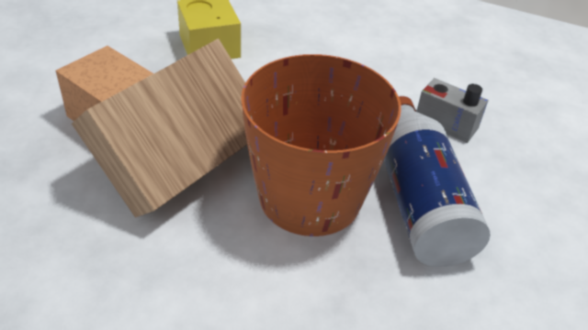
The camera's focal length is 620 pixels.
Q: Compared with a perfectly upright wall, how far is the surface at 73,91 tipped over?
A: around 0 degrees
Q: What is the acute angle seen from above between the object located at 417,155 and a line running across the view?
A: around 83 degrees
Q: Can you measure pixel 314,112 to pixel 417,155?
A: around 11cm
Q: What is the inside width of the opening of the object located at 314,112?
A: around 13cm
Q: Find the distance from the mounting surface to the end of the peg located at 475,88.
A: around 2cm
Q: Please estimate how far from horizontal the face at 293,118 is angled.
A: around 81 degrees
